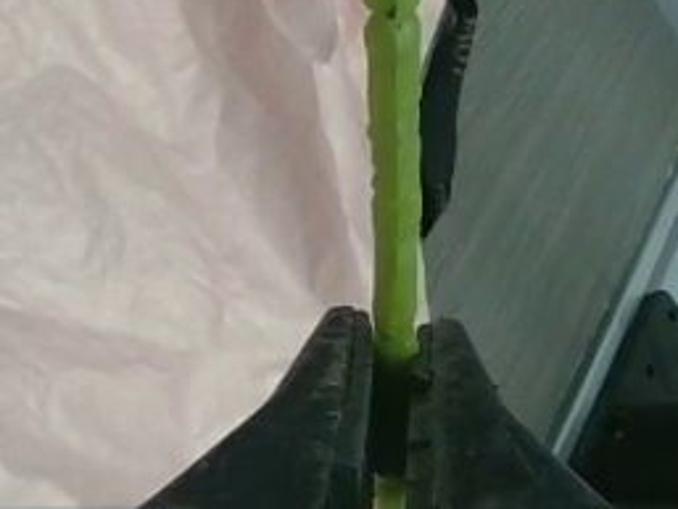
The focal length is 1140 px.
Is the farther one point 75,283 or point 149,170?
point 149,170

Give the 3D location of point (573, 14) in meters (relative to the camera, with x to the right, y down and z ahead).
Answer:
(0.124, -0.127, 0.590)

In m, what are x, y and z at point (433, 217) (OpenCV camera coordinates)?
(0.040, -0.016, 0.472)

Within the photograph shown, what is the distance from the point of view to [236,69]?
395 millimetres

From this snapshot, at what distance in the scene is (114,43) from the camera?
376 mm

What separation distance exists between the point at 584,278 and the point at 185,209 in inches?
9.16

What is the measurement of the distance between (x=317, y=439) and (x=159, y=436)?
27.2 cm

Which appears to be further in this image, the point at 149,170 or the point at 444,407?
the point at 149,170

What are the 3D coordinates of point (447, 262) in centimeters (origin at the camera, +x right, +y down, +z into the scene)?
(4.6, 0.3, 47.6)

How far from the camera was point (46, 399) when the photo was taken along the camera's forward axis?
33.8 cm

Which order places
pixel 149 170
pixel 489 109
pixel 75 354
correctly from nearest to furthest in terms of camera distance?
pixel 75 354
pixel 149 170
pixel 489 109

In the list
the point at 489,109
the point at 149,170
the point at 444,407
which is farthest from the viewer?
the point at 489,109

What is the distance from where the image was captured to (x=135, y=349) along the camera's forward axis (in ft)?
1.185

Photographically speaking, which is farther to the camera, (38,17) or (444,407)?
(38,17)

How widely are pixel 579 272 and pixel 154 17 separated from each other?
0.250 m

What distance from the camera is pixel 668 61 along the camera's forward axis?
65.1cm

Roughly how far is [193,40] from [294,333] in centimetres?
10.6

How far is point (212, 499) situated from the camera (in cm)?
8.5

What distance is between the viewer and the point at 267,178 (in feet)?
1.297

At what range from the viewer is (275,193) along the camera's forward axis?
15.57 inches

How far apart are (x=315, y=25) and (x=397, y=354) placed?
29.0 centimetres

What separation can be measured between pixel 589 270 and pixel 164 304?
0.248 m

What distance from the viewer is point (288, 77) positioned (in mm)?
393
